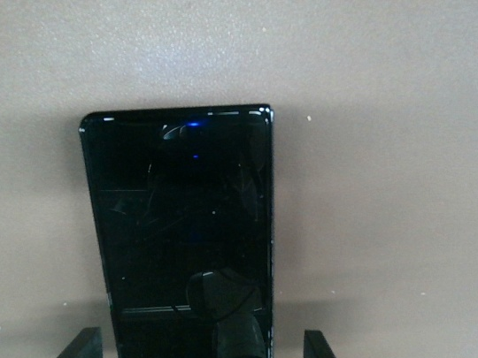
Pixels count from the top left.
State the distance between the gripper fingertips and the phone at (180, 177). about 0.08 meters
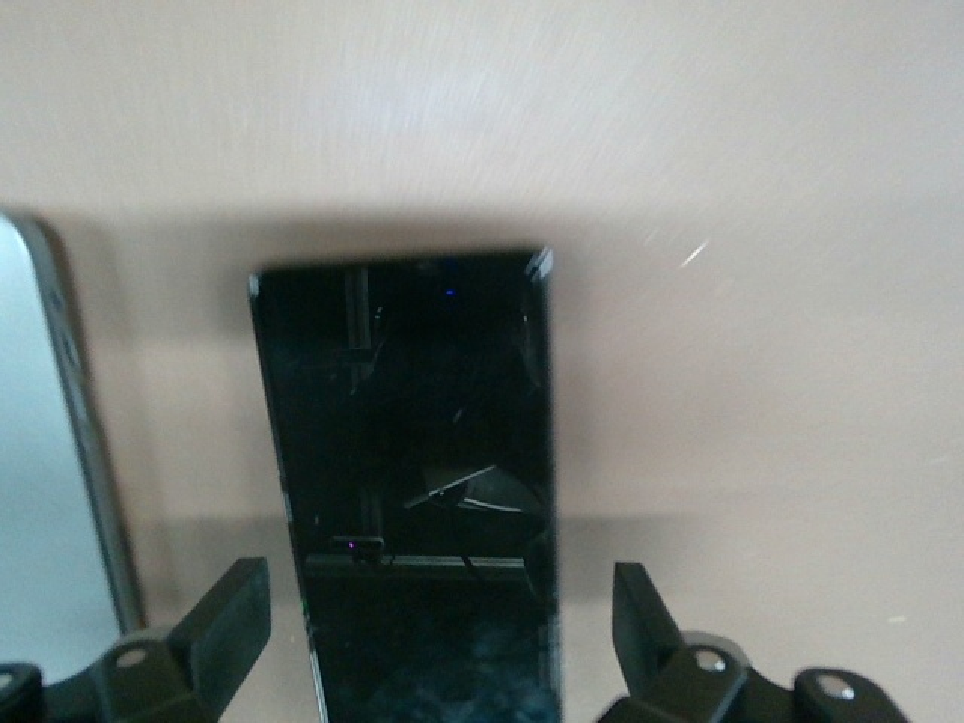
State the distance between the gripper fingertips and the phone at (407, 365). about 0.06 meters
